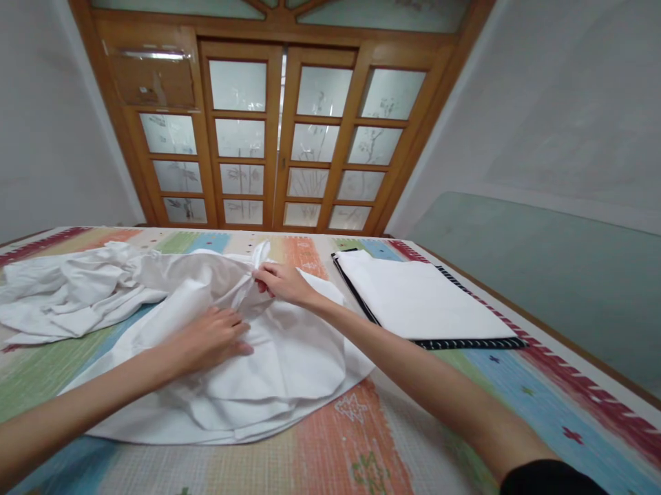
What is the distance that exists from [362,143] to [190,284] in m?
2.146

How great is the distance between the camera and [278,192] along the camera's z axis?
207.9cm

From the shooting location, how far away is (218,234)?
77.4 cm

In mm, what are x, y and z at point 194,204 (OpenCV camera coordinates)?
(-1368, -593, 1943)

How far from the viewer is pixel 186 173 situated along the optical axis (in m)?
1.706

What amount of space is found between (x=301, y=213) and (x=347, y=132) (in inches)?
39.37

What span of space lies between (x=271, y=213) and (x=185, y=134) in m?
1.157

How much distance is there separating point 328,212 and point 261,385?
2.194 metres

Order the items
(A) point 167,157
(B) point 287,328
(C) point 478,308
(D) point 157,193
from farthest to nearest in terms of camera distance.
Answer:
(D) point 157,193
(A) point 167,157
(C) point 478,308
(B) point 287,328

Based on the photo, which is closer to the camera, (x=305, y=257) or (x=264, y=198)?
(x=305, y=257)

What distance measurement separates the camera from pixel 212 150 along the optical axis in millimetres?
1667

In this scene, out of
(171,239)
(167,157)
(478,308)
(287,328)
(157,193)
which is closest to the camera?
(287,328)

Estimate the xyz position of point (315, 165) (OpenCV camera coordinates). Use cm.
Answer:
(-13.4, -99.9, 199.7)

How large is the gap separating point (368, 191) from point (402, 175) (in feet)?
1.094

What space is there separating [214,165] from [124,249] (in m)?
1.779

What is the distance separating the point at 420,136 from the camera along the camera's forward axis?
201.8 centimetres

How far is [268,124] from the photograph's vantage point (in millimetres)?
1684

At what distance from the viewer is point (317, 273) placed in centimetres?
62.8

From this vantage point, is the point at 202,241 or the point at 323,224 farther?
the point at 323,224

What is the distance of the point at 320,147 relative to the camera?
6.306 feet

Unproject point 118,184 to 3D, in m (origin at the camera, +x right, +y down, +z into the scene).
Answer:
(-1.907, -0.783, 1.567)

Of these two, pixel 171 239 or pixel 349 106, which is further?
pixel 349 106

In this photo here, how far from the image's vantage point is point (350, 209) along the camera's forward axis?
2.387 meters
